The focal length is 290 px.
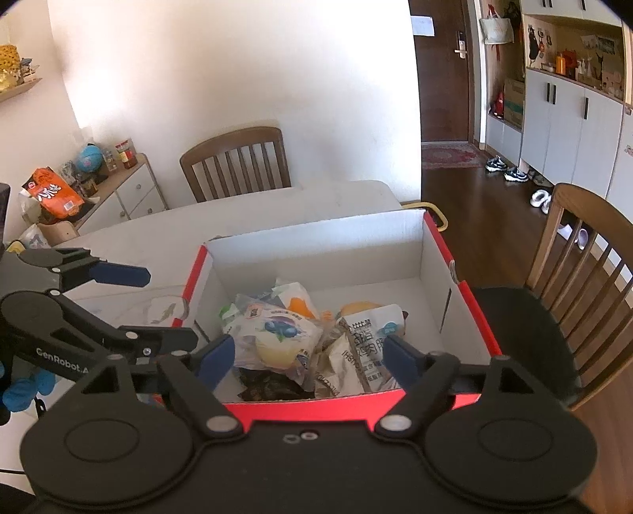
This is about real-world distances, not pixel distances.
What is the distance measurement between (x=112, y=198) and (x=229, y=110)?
57.1cm

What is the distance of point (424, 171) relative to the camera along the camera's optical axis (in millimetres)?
2080

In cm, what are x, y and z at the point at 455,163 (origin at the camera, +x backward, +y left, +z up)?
(-211.0, -120.2, 88.0)

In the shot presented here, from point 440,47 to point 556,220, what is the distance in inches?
90.08

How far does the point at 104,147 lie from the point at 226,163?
2.175 feet

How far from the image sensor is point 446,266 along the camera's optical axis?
25.4 cm

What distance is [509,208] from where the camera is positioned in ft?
5.253

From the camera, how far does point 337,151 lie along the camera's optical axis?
114.7 cm

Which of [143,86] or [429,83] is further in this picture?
[429,83]

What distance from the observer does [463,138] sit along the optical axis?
2390 mm

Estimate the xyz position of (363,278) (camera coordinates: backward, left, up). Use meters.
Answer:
(-0.370, -0.068, -0.010)

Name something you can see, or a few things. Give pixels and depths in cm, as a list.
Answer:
- white printed packet (367,339): 26.5 cm
- blueberry label (276,332): 25.5 cm
- cardboard box (316,245): 33.7 cm
- low sideboard (131,189): 103.1 cm
- dark chair seat (522,336): 55.9 cm

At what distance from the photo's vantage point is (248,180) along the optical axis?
3.900 ft

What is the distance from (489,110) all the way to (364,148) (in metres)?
1.880

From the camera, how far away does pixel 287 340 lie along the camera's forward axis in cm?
25.1

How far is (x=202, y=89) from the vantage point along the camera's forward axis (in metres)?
0.955

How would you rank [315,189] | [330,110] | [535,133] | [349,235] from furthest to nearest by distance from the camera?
[535,133], [330,110], [315,189], [349,235]
